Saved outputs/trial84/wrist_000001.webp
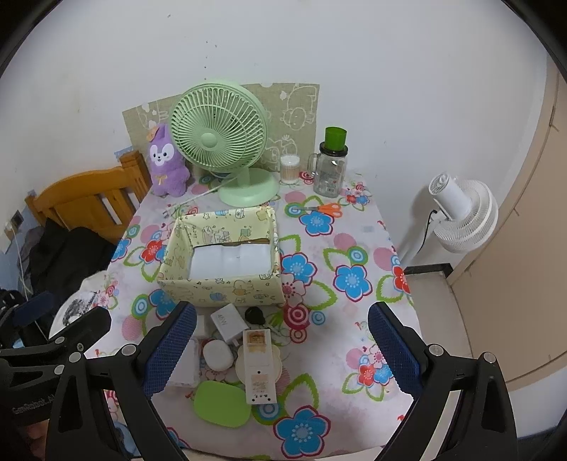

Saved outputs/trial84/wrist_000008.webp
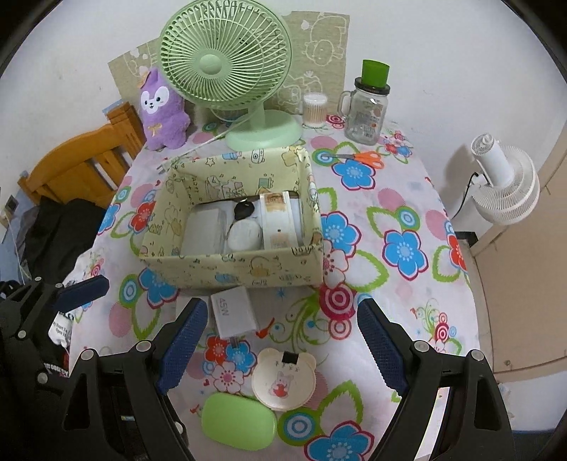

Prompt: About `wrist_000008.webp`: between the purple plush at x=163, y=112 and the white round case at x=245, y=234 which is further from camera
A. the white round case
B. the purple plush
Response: B.

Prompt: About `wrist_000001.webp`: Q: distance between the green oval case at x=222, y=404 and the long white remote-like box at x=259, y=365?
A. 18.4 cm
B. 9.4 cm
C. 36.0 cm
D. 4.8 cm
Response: B.

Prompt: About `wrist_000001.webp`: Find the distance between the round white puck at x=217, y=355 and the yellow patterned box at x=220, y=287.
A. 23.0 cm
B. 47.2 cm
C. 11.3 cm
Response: C.

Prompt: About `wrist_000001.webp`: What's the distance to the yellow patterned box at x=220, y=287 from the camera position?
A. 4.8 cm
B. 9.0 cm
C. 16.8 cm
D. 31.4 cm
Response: D.

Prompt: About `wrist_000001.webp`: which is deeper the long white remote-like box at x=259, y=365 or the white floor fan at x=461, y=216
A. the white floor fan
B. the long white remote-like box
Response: A.

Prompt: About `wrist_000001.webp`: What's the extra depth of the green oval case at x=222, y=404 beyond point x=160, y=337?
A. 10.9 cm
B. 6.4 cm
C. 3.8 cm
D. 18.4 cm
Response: D.

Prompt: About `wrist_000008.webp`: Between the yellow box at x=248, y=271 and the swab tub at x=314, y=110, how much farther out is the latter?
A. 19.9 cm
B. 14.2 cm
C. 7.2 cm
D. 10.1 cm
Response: A.

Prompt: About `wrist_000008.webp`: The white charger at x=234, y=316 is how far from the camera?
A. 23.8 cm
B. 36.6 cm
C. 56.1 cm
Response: A.

